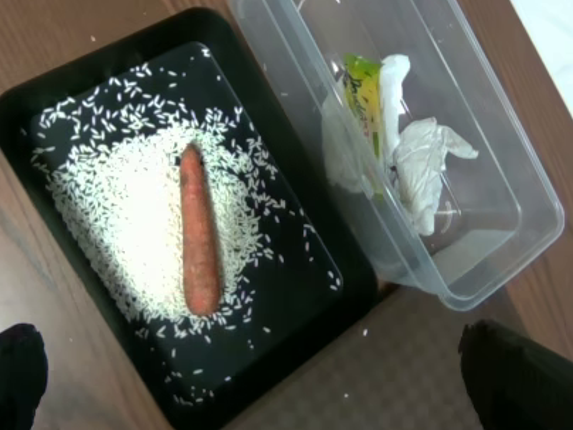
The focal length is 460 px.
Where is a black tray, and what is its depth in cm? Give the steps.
Location: (308, 308)
Edge pixels: (95, 53), (290, 371)
Size in the image = √((290 − 95)² + (371 − 53)²) = 373 px
Real size ≈ 28.2 cm
Distance = focal length × real size / size in the image = 460 × 28.2 / 373 = 34.8 cm
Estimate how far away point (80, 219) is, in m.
0.343
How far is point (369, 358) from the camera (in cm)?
39.6
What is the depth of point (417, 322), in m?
0.415
